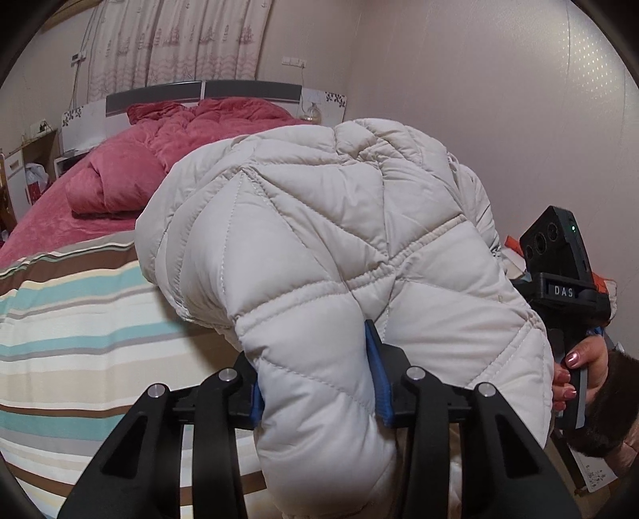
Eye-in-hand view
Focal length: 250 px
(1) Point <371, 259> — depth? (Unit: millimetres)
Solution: Close to 123 millimetres.
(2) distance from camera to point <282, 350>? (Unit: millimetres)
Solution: 80 millimetres or so.
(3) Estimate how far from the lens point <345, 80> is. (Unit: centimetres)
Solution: Point <345, 80> sits about 215.7 centimetres away.
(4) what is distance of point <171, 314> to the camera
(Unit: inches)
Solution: It's 8.5 inches away.
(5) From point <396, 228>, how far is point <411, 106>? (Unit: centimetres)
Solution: About 203.2 centimetres apart.
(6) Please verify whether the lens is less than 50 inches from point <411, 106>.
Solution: No
